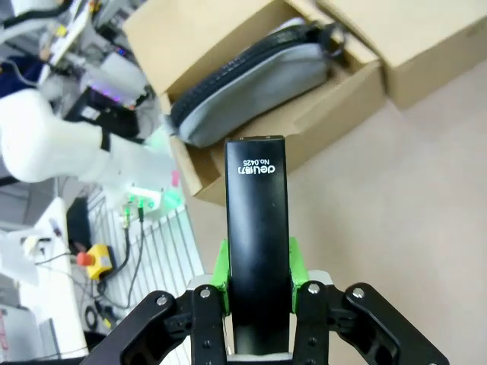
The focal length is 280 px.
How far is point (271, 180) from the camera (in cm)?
12.2
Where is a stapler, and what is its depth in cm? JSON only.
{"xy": [256, 228], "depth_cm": 12.1}
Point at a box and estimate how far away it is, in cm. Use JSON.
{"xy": [320, 121], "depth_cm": 27.1}
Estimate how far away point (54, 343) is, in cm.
62.6
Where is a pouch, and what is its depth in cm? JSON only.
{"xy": [250, 84], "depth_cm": 29.0}
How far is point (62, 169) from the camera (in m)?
0.432
